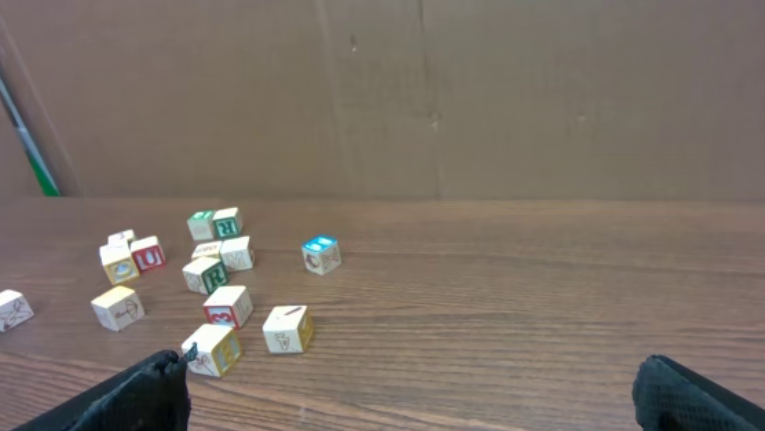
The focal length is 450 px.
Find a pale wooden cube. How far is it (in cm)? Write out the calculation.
Location: (220, 351)
Edge pixels: (191, 371), (233, 329)
Span in pixels = sqrt((233 - 191)^2 + (371 - 329)^2) = 59 px
True span ≈ 4.7 cm
Distance = focal length * true span / span in pixels = 450 * 4.7 / 59 = 35.8 cm
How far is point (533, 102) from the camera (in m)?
0.564
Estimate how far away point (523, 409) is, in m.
0.307
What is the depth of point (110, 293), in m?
0.448
